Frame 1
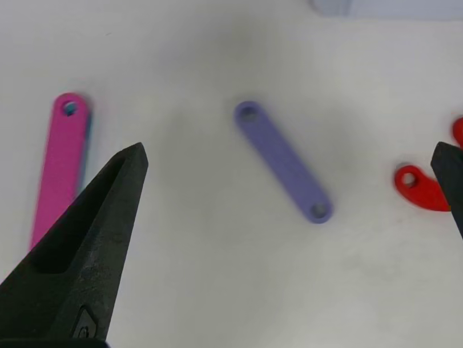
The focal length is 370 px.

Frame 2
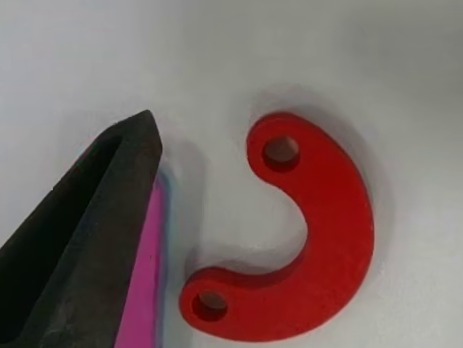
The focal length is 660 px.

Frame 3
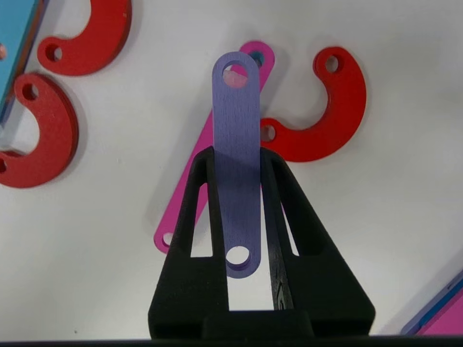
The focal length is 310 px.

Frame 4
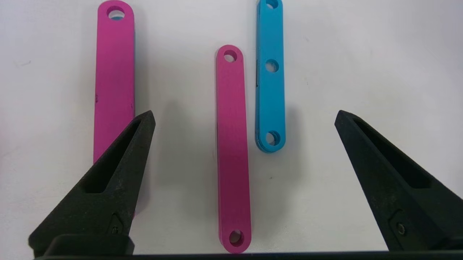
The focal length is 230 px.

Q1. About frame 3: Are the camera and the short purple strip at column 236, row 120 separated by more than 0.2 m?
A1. No

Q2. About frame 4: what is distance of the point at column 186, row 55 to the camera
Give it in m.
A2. 0.156 m, roughly.

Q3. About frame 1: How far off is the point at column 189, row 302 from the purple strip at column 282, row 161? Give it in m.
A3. Estimated: 0.101 m.

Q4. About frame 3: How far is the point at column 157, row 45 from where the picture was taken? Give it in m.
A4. About 0.174 m from the camera.

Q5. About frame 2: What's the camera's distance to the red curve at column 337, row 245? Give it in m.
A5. Approximately 0.177 m.

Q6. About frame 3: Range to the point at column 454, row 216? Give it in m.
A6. Its depth is about 0.190 m.

